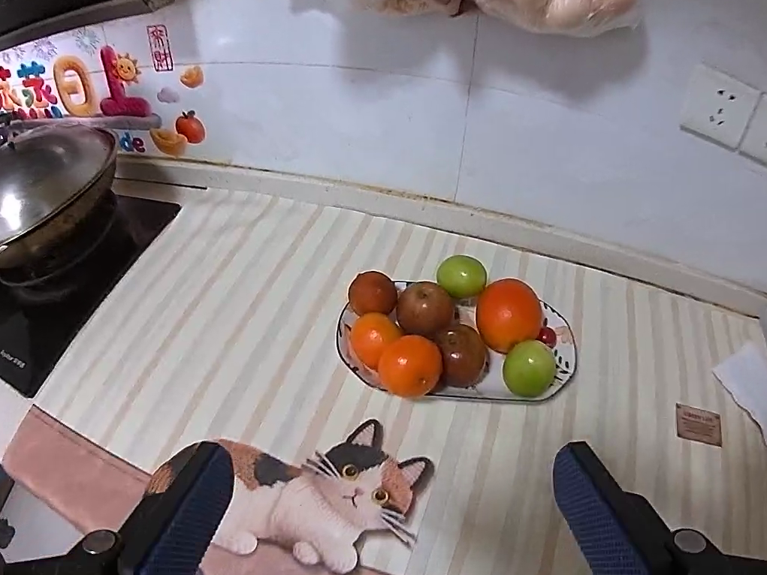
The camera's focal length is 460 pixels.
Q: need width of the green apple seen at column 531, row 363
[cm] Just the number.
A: 5.8
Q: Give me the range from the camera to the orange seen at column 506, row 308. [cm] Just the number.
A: 48.1
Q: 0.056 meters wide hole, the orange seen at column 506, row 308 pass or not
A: no
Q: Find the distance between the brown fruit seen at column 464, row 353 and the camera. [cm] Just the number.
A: 46.2
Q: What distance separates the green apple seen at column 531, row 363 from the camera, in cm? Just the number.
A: 44.9
